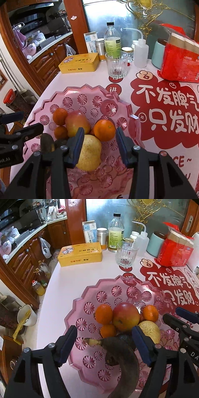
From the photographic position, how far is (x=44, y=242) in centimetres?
116.6

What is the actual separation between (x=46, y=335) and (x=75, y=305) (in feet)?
0.443

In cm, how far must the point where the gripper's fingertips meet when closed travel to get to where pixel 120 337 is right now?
7.0

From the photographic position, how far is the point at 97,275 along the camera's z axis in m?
0.335

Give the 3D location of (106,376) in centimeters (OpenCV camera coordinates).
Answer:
(1.2, 15.4, 13.9)

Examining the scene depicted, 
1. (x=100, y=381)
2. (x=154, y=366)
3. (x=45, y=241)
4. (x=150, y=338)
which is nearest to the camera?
(x=154, y=366)

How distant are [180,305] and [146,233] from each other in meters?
0.344

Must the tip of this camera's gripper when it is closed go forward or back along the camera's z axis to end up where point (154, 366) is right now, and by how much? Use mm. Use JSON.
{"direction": "back", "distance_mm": 82}

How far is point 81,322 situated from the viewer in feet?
0.663

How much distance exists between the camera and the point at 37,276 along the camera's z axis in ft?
3.515

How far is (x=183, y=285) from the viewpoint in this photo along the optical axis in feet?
1.041

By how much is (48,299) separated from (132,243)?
17.38 inches

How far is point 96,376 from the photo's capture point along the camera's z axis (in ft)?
0.437

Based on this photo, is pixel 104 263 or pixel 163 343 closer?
pixel 163 343

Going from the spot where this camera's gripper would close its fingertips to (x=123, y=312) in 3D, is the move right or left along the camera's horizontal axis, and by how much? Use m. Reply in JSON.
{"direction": "right", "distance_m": 0.044}

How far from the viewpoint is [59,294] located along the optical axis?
29.6cm

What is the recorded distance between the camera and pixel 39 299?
1154mm

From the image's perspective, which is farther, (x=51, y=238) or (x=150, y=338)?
(x=51, y=238)

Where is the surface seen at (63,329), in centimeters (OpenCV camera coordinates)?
(-10.1, 8.4, 23.6)

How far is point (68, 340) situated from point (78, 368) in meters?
0.097

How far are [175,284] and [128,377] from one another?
40.6 cm

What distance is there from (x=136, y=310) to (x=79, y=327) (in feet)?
0.425

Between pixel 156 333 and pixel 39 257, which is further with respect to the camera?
pixel 39 257

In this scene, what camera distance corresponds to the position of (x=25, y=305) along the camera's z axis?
90.6 centimetres

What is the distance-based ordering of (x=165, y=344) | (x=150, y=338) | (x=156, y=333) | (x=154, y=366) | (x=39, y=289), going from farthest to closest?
(x=39, y=289) > (x=165, y=344) > (x=156, y=333) > (x=150, y=338) > (x=154, y=366)

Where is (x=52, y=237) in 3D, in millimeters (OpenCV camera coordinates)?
(-957, -1217, 1415)

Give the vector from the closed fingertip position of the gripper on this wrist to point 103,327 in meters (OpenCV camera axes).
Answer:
(0.003, 0.025, 0.073)
